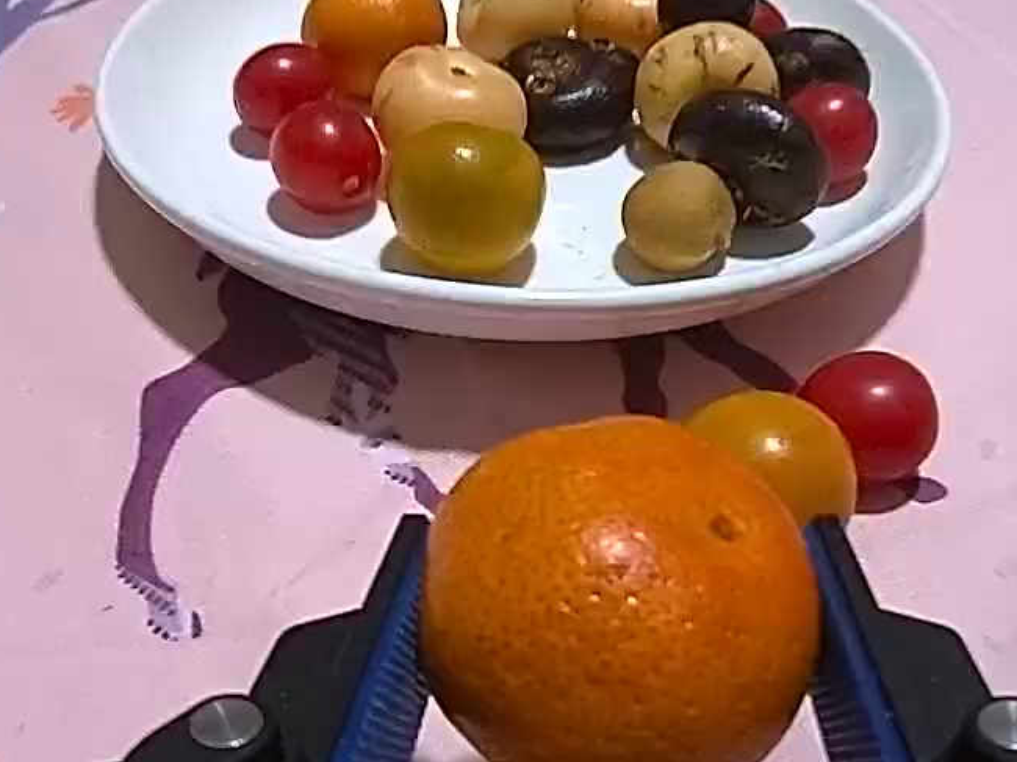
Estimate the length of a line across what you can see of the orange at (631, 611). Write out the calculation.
Physical size ≈ 4.2 cm
Opposite edges: (423, 611), (819, 611)
Size in pixels = 819 - 423 = 396 px
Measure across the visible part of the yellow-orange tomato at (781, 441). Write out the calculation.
Physical size ≈ 3.1 cm
Opposite edges: (726, 396), (854, 501)
Size in pixels = √((854 - 726)² + (501 - 396)²) = 166 px
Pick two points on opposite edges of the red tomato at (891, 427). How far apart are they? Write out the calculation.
Physical size ≈ 2.9 cm
Opposite edges: (840, 357), (920, 465)
Size in pixels = √((920 - 840)² + (465 - 357)²) = 134 px
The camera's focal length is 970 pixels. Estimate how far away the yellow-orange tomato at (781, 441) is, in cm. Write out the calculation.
Distance from the camera = focal length · physical size / size in pixels = 970 · 3.1 / 166 = 18.1 cm
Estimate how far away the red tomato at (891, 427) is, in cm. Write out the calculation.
Distance from the camera = focal length · physical size / size in pixels = 970 · 2.9 / 134 = 21.0 cm
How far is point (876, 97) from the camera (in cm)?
29.7
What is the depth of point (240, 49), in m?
0.304
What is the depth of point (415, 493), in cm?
19.2
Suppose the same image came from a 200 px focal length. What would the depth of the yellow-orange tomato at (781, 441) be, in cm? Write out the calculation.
Distance from the camera = focal length · physical size / size in pixels = 200 · 3.1 / 166 = 3.7 cm
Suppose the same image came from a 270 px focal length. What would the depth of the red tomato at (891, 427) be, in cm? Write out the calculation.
Distance from the camera = focal length · physical size / size in pixels = 270 · 2.9 / 134 = 5.8 cm
